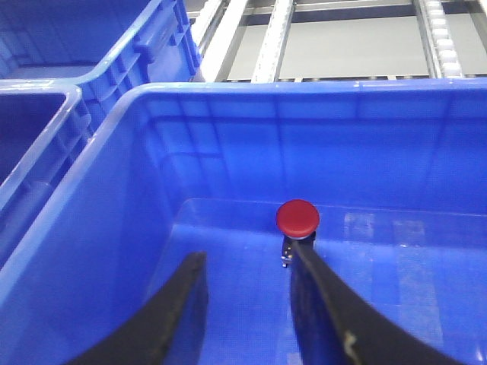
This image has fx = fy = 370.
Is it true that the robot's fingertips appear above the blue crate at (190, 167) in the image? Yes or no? No
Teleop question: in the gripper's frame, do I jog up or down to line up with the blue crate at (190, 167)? Down
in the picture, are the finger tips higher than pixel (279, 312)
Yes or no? Yes
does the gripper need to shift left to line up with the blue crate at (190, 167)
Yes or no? Yes
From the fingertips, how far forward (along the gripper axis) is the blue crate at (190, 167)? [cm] 28.4 cm
